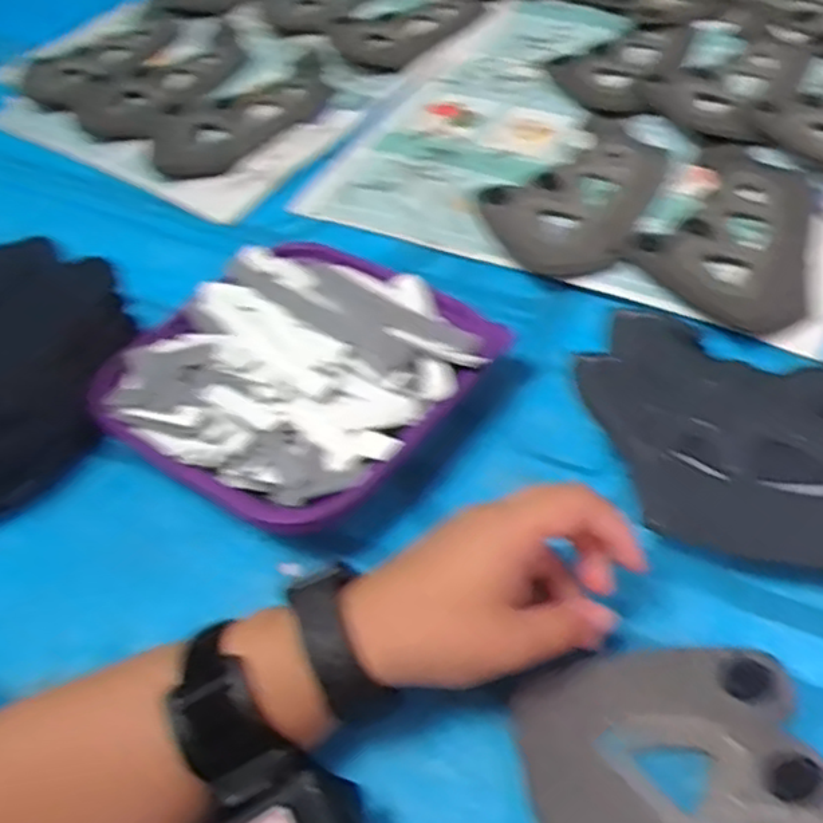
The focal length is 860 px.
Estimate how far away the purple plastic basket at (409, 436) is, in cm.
49.5
